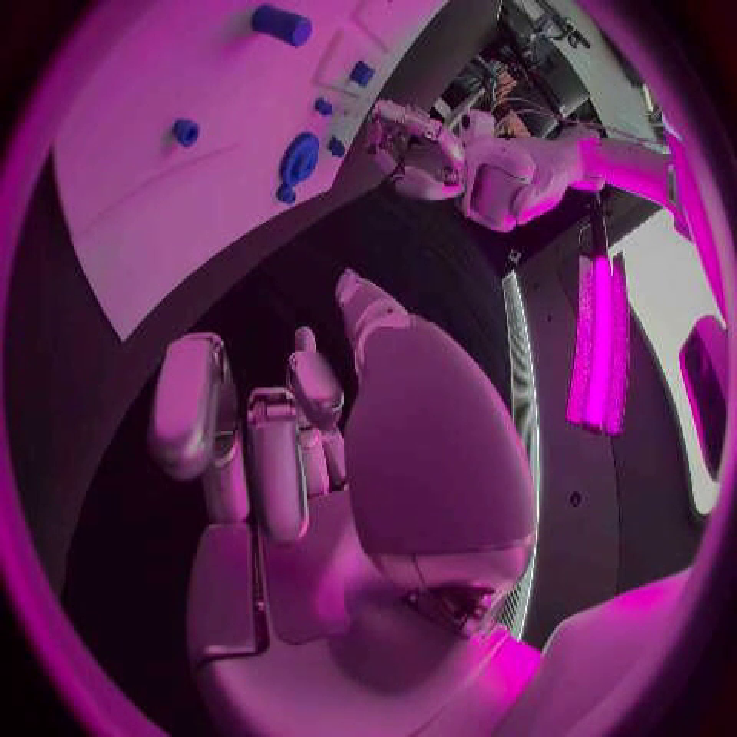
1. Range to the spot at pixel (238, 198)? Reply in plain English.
Depth: 6.7 inches.
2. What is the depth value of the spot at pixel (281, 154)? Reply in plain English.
Approximately 6.9 inches.
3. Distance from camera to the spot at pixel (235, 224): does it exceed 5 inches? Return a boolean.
true
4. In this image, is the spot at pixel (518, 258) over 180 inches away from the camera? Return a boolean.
false
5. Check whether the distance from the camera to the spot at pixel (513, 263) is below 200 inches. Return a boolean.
true
